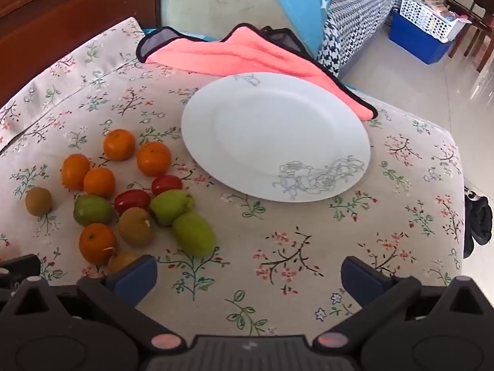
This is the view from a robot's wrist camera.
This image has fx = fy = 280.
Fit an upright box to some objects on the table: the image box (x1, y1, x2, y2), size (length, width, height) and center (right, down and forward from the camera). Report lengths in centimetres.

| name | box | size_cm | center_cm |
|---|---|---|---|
| green fruit | [118, 207, 154, 247] | [2.7, 2.6, 2.2] | [-8.7, 3.5, 20.9] |
| green fruit | [73, 195, 113, 226] | [3.3, 2.1, 2.4] | [-12.7, 2.4, 21.1] |
| green fruit | [172, 211, 216, 257] | [3.4, 2.5, 2.4] | [-4.0, 4.1, 21.0] |
| green fruit | [25, 187, 52, 217] | [2.9, 2.1, 2.1] | [-19.0, 1.6, 21.0] |
| green fruit | [149, 189, 194, 226] | [3.2, 2.3, 2.4] | [-6.0, 2.0, 22.3] |
| white plate | [181, 73, 370, 202] | [19.9, 19.2, 1.6] | [3.5, -6.1, 30.1] |

